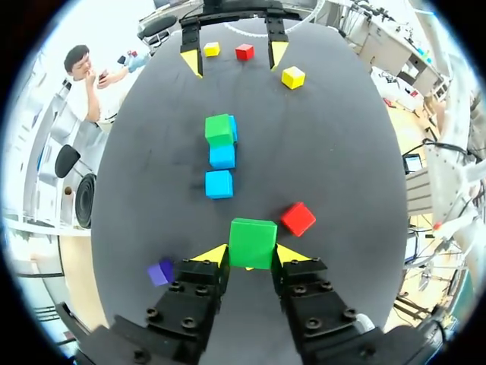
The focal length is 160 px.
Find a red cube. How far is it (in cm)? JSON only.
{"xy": [298, 219], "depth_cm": 18.3}
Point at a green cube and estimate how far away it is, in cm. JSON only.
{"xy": [252, 242], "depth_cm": 9.8}
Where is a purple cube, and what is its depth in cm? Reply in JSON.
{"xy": [159, 273], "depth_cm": 17.7}
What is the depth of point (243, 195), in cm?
22.3
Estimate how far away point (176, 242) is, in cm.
21.4
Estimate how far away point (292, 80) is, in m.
0.236
